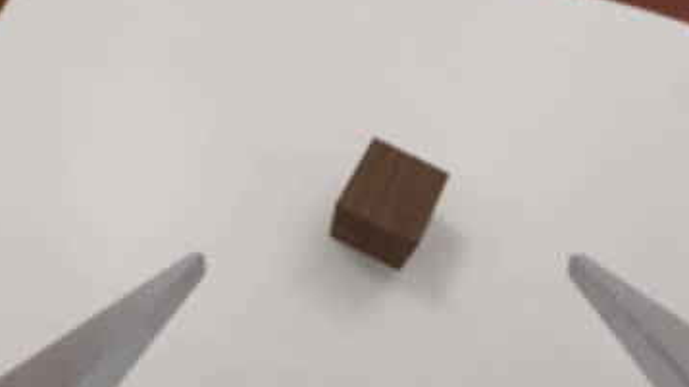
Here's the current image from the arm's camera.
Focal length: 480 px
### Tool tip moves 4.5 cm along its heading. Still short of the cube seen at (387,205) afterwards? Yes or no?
yes

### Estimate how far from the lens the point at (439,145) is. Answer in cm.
23.6 cm

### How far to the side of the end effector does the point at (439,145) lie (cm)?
right by 2.6 cm

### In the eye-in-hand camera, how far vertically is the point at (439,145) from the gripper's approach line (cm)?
up by 0.8 cm

